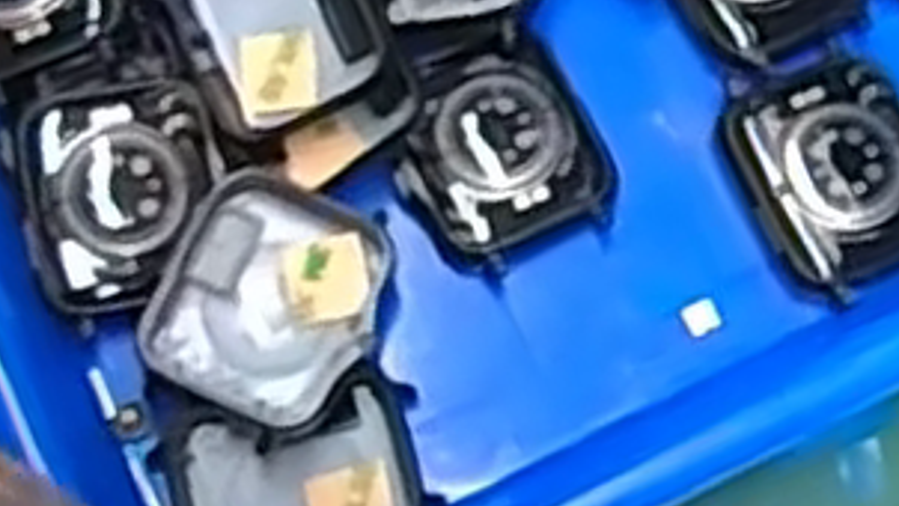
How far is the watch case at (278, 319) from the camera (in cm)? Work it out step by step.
Endpoints: (321, 194), (211, 407)
Actual size ≈ 4.4 cm
Size in pixels = √((321 − 211)² + (407 − 194)²) = 240 px
Focal length ≈ 1920 px
Distance = focal length × actual size / size in pixels = 1920 × 4.4 / 240 = 35.2 cm
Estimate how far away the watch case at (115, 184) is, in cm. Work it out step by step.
Endpoints: (118, 83), (116, 316)
Actual size ≈ 4.3 cm
Size in pixels = √((118 − 116)² + (316 − 83)²) = 233 px
Distance = focal length × actual size / size in pixels = 1920 × 4.3 / 233 = 35.4 cm
